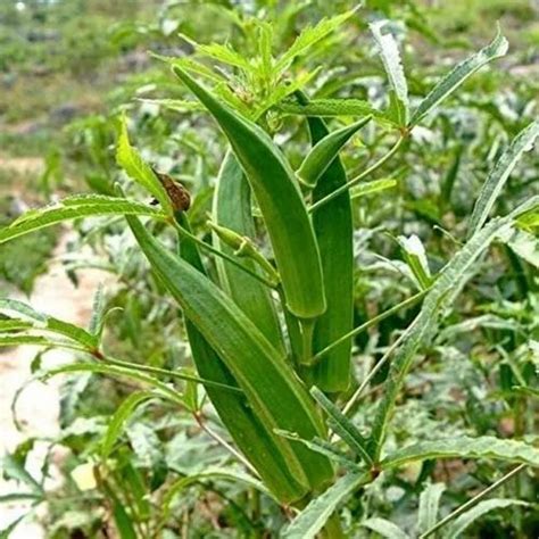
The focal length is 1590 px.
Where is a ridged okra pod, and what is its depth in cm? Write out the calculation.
Location: (333, 272)
Edge pixels: (304, 99), (336, 390)
Apparent span = √((336 - 304)² + (390 - 99)²) = 293 px
Physical span ≈ 15.1 cm
Depth = focal length × physical span / apparent span = 1590 × 15.1 / 293 = 81.9 cm
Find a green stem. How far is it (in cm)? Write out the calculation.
Location: (370, 323)
Edge pixels: (313, 357), (428, 289)
Apparent span = √((428 - 313)² + (357 - 289)²) = 134 px
Physical span ≈ 6.6 cm
Depth = focal length × physical span / apparent span = 1590 × 6.6 / 134 = 78.3 cm
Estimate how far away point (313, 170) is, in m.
0.790
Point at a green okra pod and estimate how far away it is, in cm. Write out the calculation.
Location: (245, 359)
Edge pixels: (135, 218), (331, 478)
Apparent span = √((331 - 135)² + (478 - 218)²) = 326 px
Physical span ≈ 16.1 cm
Depth = focal length × physical span / apparent span = 1590 × 16.1 / 326 = 78.5 cm
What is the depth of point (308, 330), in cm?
80.1
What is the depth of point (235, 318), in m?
0.785
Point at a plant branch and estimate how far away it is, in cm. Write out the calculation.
Location: (358, 176)
Edge pixels: (309, 212), (405, 138)
Apparent span = √((405 - 309)² + (212 - 138)²) = 121 px
Physical span ≈ 6.0 cm
Depth = focal length × physical span / apparent span = 1590 × 6.0 / 121 = 78.8 cm
